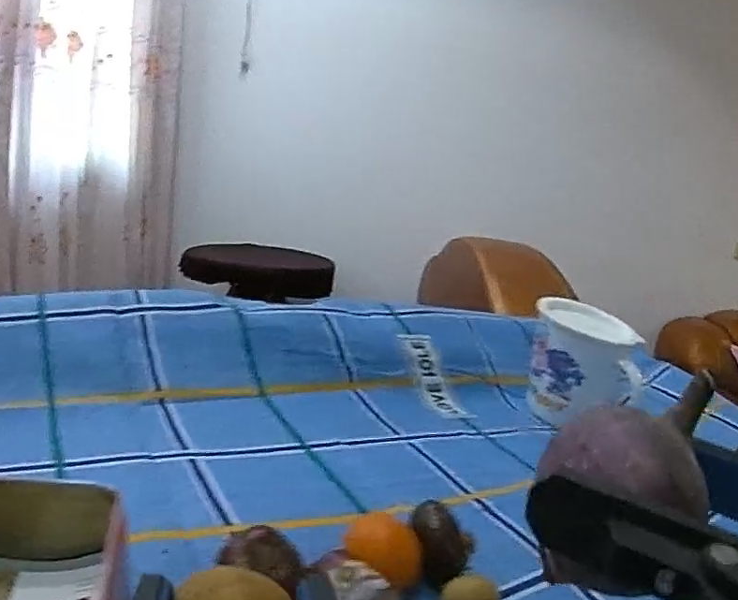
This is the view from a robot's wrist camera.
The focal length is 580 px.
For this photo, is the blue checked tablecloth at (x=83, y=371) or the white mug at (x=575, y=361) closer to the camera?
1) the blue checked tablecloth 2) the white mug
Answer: 1)
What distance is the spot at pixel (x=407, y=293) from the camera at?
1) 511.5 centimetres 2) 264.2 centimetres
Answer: 2)
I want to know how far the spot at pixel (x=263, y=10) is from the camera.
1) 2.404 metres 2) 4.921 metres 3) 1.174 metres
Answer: 1)
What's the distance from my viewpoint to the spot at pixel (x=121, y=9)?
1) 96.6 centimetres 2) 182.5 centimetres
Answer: 2)
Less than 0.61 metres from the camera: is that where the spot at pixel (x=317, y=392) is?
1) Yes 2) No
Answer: 1)
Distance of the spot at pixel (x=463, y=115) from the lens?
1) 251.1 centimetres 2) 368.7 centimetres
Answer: 1)
